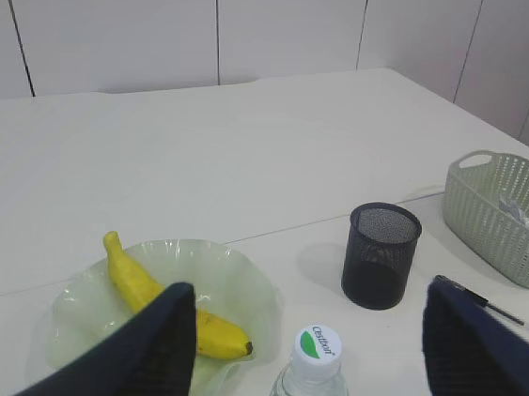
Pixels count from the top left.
How far left or right should I steer the arm to line up with the pale green plate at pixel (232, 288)? 0.084 meters left
Sideways, where's the bottle cap compared to the fingertips? 0.007 meters right
you need to point at the bottle cap - up or down in your camera picture? down
Find the gripper displacement, left-right and up-down in the camera view, that aligns it with the yellow banana at pixel (222, 340). 0.081 meters left and 0.223 meters down
Quick check: fingertips to the bottle cap, along the approach axis, how far? 0.137 meters
